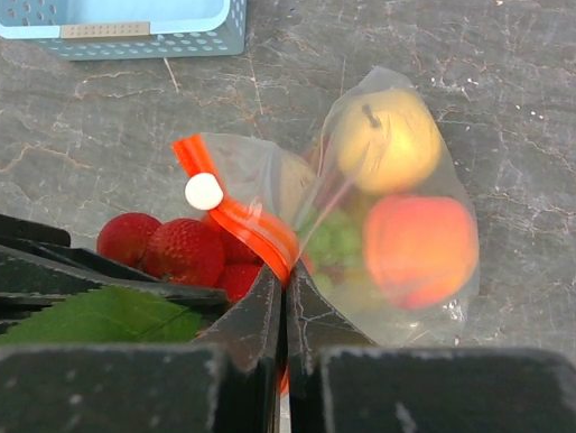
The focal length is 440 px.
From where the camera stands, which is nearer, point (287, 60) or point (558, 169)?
point (558, 169)

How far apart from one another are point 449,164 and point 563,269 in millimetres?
128

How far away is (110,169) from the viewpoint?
433 mm

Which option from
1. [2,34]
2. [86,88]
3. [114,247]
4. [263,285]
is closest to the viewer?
[263,285]

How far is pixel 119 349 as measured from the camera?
35 millimetres

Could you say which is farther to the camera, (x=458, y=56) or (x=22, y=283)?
(x=458, y=56)

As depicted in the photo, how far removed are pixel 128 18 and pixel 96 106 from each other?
0.093 metres

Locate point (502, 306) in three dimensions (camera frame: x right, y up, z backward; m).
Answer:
(0.182, -0.076, -0.368)

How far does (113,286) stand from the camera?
0.144 m

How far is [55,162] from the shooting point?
1.453 ft

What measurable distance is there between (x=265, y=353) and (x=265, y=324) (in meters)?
0.016

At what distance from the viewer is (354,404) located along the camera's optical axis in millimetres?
32

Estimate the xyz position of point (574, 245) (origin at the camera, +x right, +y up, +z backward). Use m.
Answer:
(0.240, -0.024, -0.362)

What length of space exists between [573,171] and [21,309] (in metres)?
0.403

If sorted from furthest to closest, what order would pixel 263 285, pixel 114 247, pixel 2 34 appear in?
pixel 2 34
pixel 114 247
pixel 263 285

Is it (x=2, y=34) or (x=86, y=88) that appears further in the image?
(x=86, y=88)

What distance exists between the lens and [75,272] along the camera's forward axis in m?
0.143

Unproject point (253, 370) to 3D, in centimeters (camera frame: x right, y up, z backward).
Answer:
(-0.3, -1.5, -4.3)

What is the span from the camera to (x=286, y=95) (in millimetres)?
409

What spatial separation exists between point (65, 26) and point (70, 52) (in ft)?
0.218

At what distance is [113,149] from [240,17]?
0.177 m

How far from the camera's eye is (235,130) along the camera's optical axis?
414 mm

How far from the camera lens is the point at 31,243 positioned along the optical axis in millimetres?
166
